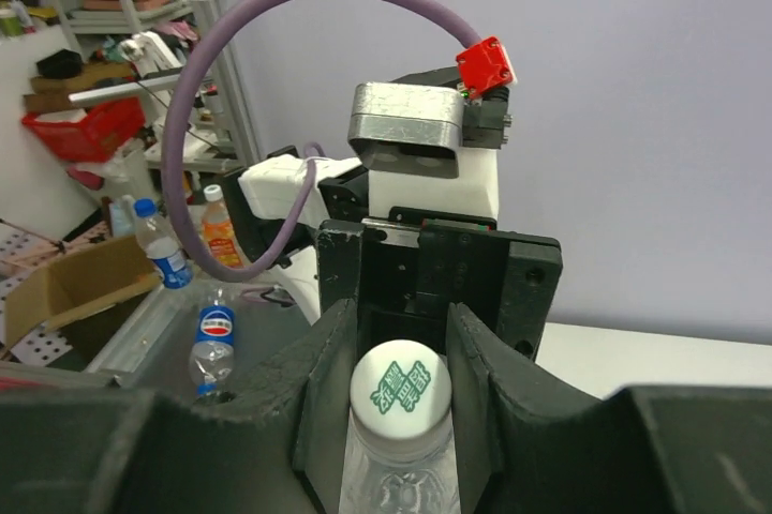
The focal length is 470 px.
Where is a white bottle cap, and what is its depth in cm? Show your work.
Location: (399, 379)
Edges: (400, 339), (400, 460)
Apparent size = 460 - 339 = 121 px
True size ≈ 3.3 cm
Distance from the camera = focal length × true size / apparent size = 470 × 3.3 / 121 = 12.8 cm
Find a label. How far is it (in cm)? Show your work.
Location: (216, 316)
Edges: (199, 322), (233, 326)
Apparent size = √((233 - 199)² + (326 - 322)²) = 34 px
True size ≈ 5.7 cm
Distance from the camera = focal length × true size / apparent size = 470 × 5.7 / 34 = 78.8 cm
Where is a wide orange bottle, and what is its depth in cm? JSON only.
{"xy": [219, 238], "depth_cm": 89.1}
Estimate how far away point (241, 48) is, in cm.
63.0
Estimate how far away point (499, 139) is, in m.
0.18
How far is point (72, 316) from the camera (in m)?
1.04
